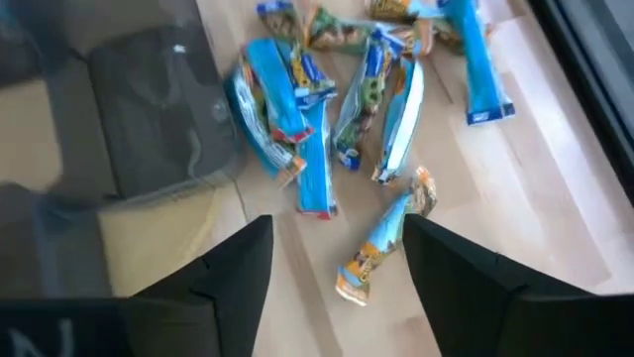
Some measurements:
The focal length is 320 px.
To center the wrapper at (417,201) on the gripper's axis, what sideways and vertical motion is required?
right: 8.0 centimetres / down: 6.6 centimetres
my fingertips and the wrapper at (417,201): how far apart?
19.5 centimetres
